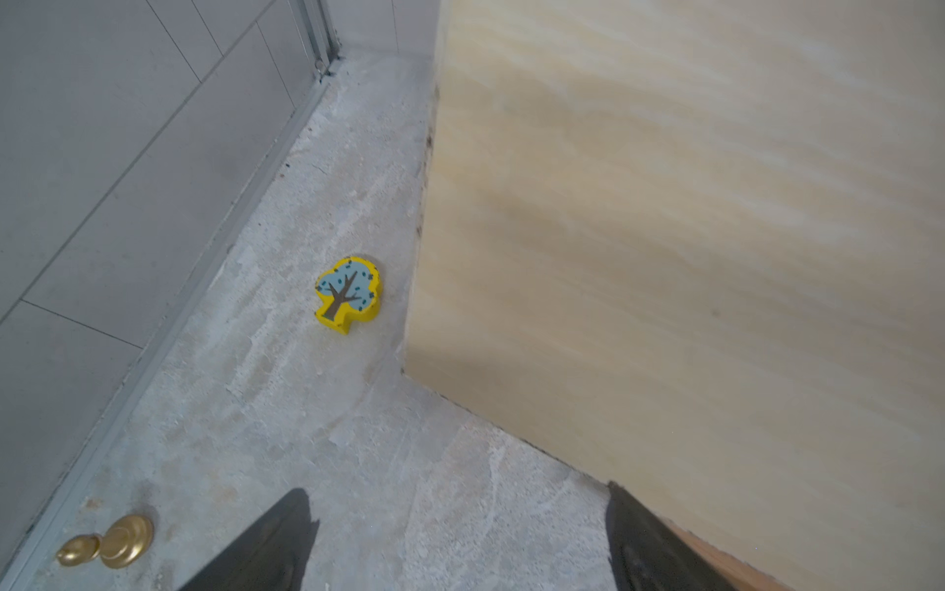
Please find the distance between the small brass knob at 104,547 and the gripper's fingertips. approx. 9.6 inches
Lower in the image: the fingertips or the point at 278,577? the point at 278,577
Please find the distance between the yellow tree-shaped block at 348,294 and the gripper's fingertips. approx. 7.2 inches
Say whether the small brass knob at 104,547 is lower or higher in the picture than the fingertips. lower
